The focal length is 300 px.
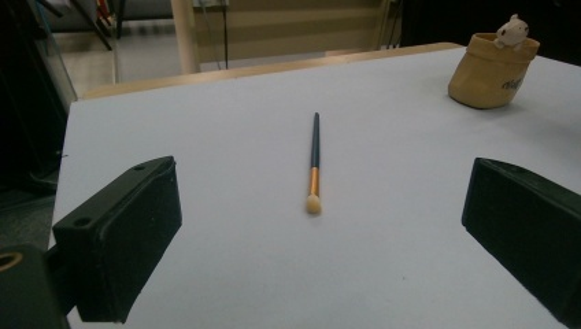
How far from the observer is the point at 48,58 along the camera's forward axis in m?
1.192

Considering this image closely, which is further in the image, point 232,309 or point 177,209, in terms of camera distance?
point 232,309

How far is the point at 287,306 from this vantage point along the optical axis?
0.161 meters

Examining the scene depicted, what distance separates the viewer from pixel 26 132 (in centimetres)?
106.3

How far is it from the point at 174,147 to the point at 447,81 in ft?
1.338

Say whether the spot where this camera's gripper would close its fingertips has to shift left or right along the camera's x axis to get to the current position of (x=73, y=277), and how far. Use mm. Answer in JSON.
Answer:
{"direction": "left", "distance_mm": 54}

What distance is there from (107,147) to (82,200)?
72 mm

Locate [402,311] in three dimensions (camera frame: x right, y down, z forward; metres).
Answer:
(0.061, 0.080, 0.161)

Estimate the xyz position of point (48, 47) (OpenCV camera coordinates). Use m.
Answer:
(-0.999, -0.486, 1.220)

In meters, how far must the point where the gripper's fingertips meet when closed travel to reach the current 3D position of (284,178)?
0.138

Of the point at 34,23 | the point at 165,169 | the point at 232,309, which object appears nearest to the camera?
the point at 165,169

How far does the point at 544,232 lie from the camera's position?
66 millimetres

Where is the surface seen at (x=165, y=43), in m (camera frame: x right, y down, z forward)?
(-1.284, -1.247, 3.033)

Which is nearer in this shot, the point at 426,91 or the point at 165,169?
the point at 165,169

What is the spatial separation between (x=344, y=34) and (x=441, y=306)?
74.64 inches

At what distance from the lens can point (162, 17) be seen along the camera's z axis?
10.406 ft

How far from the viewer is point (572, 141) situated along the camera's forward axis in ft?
1.048

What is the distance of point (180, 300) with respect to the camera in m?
0.162

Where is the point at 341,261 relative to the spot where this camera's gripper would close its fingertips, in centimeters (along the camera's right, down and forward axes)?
(2.2, 5.8, 7.4)

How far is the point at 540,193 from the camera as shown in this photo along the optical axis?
0.224ft

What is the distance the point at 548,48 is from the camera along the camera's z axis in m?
0.964

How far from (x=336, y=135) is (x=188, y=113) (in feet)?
0.549

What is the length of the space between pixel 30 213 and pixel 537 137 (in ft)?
4.757

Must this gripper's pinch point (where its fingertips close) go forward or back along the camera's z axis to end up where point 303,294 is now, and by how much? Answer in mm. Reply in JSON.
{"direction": "forward", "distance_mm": 56}

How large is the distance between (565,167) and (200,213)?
1.091 feet

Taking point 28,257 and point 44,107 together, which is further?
point 44,107

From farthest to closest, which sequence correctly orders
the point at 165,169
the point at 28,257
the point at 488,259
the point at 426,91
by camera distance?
the point at 426,91, the point at 488,259, the point at 165,169, the point at 28,257
